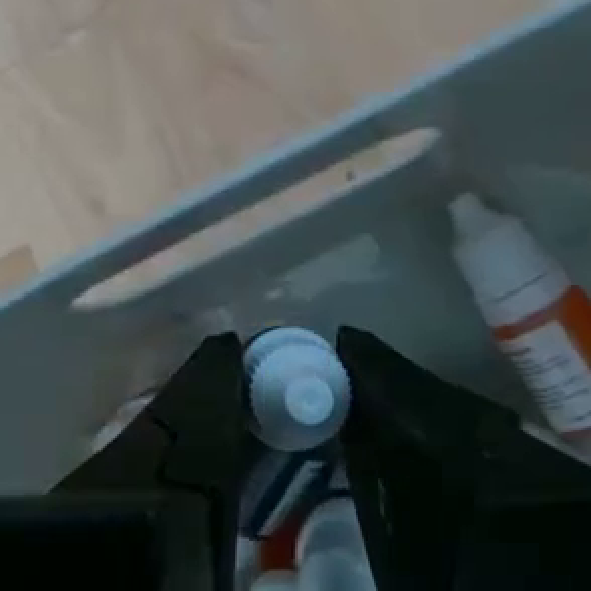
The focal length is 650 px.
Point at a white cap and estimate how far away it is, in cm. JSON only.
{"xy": [513, 276], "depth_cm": 12.2}
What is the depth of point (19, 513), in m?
0.035
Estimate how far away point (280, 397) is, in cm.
8.5
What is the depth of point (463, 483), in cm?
6.0
